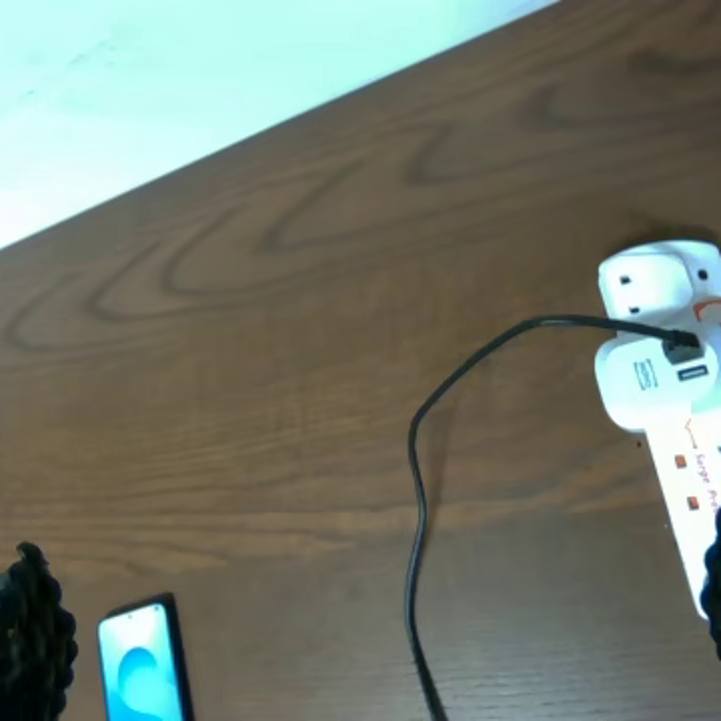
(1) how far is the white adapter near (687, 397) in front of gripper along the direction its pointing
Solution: About 21.3 cm
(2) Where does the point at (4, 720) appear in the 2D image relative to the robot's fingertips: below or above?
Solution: Below
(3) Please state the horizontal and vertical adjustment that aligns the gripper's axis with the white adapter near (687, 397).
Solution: Right: 15.9 cm, down: 8.0 cm
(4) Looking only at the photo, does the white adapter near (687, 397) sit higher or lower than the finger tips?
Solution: Higher
